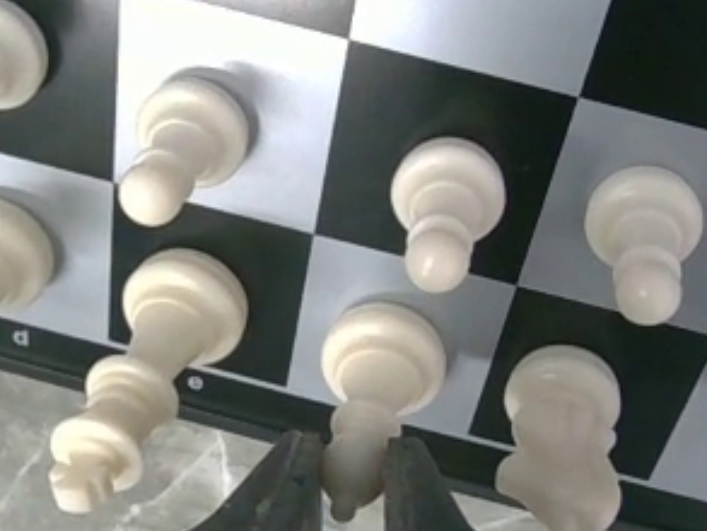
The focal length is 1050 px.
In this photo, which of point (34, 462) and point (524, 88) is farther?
point (34, 462)

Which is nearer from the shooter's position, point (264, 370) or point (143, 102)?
point (143, 102)

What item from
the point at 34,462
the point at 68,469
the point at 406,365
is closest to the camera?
the point at 68,469

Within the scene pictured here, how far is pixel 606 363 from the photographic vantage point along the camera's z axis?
16.1cm

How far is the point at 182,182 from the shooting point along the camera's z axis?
0.451ft

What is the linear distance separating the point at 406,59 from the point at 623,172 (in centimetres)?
3.3

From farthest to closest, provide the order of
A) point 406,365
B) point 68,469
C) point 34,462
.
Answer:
point 34,462 > point 406,365 > point 68,469

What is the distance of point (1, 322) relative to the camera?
183 millimetres

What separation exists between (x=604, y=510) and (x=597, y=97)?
0.185 feet

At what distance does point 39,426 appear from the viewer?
22.0 centimetres

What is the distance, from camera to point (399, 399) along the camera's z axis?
0.528ft

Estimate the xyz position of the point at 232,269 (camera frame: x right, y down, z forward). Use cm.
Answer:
(-1.9, 0.1, 16.6)

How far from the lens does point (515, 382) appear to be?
162 mm

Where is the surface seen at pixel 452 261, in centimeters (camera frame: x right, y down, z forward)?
(1.2, 0.0, 13.1)

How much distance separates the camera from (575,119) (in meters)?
0.142

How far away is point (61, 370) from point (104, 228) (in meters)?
0.034

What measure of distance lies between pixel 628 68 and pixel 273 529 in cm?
7.6

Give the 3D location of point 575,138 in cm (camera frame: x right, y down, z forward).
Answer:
(3.0, -1.7, 14.3)

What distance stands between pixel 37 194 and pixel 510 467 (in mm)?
84

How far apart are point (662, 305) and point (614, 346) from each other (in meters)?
0.033

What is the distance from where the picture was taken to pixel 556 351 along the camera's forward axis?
16.1 cm

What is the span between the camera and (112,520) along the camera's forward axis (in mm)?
232

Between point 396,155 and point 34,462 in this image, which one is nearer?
point 396,155
